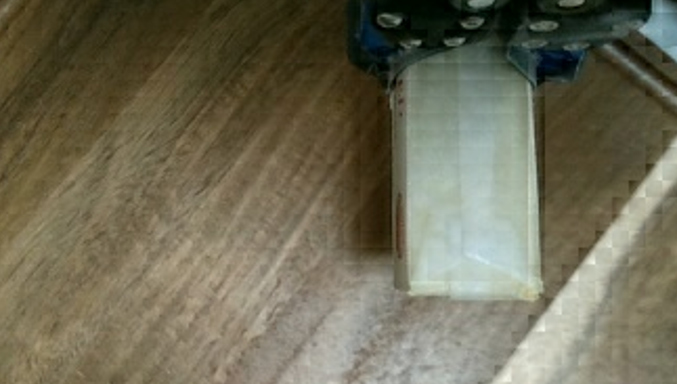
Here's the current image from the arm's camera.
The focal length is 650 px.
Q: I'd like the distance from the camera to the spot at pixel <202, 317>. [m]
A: 0.227
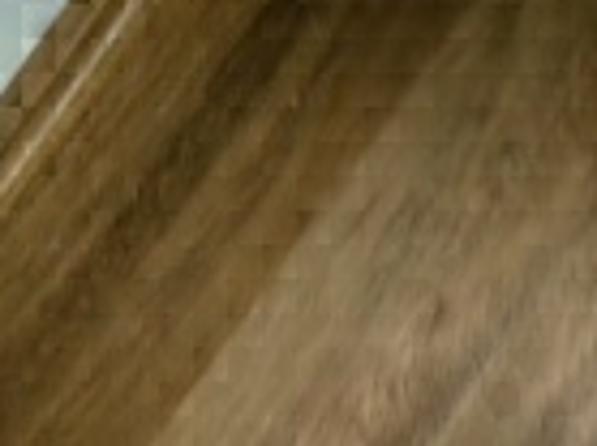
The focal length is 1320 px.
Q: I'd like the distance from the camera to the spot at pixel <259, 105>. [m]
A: 0.263
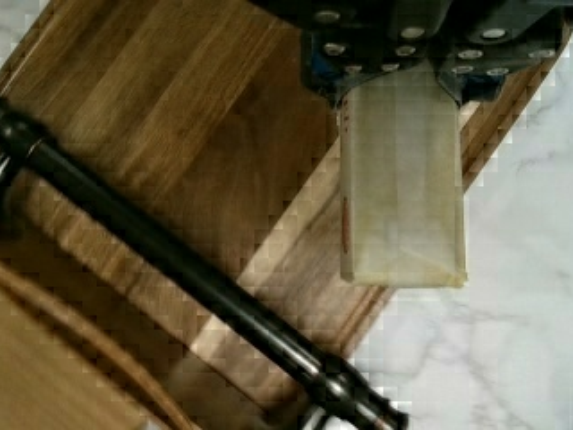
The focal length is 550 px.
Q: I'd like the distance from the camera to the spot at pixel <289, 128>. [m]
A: 0.381
